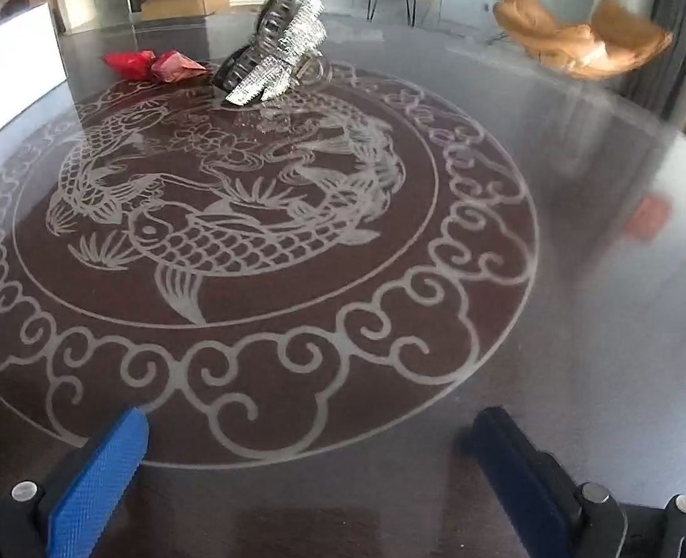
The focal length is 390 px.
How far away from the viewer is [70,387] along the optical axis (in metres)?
0.116

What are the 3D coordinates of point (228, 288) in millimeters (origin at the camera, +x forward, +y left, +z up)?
(151, 46, -4)

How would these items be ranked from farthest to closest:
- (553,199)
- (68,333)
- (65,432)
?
1. (553,199)
2. (68,333)
3. (65,432)

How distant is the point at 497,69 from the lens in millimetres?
365

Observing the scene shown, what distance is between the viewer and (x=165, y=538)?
9.0 cm

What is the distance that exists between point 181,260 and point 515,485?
0.152 metres

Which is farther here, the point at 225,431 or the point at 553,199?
the point at 553,199

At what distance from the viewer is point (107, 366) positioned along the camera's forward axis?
0.406ft

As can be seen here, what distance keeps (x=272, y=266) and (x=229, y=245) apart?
24 mm

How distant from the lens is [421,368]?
0.446ft

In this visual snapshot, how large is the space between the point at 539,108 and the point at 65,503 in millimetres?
409

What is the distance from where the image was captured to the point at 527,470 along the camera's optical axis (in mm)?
79

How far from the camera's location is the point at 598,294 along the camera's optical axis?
0.167 m

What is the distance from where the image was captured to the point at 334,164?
209mm

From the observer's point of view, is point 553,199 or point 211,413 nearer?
point 211,413

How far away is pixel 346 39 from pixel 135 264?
0.360 metres

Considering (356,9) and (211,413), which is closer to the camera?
(211,413)

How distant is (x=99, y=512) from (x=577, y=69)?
216.7 centimetres

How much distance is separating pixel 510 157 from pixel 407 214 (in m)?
0.110

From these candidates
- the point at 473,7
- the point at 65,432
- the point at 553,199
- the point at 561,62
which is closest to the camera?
the point at 65,432

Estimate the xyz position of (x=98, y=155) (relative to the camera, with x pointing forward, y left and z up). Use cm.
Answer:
(21.2, 16.2, 8.6)

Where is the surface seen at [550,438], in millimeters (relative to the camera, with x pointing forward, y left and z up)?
(120, -79, -58)

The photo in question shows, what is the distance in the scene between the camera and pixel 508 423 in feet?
0.327
